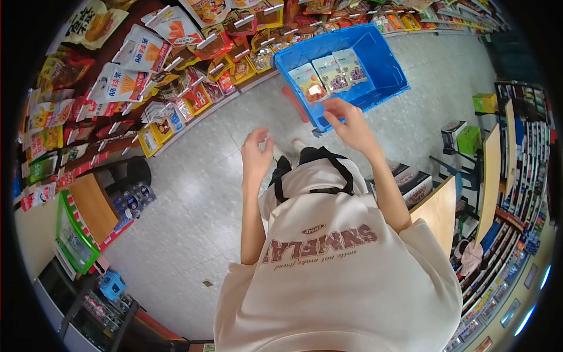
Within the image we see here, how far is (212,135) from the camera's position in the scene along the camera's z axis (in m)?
1.344

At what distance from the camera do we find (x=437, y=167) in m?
1.624

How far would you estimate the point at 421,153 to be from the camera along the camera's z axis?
1.513 metres

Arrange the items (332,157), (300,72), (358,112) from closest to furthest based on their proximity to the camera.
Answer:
1. (358,112)
2. (332,157)
3. (300,72)

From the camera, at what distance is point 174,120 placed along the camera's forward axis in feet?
3.505

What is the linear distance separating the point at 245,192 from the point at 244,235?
0.361 feet

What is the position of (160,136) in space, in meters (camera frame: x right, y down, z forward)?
(-0.988, -0.365, 1.095)

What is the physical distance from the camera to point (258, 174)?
1.327 ft

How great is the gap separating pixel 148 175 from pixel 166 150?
1.175ft

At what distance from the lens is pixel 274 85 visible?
125.0cm

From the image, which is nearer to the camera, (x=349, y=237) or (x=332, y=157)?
(x=349, y=237)

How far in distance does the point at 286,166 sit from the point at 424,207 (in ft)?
3.286

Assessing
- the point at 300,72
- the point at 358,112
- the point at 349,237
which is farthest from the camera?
the point at 300,72

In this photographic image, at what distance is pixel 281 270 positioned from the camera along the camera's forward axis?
0.234 meters

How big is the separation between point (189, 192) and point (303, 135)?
111.9cm

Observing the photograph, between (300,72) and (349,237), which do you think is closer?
(349,237)

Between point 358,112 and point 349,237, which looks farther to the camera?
point 358,112

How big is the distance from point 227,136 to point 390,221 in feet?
4.369

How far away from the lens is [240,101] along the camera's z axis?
4.179 feet

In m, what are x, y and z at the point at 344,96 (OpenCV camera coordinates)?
(0.327, -0.511, 0.922)

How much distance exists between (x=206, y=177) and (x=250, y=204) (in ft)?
4.007

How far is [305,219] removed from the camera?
32.1 cm

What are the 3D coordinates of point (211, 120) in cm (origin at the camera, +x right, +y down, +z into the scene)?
(-62.5, -52.2, 131.1)
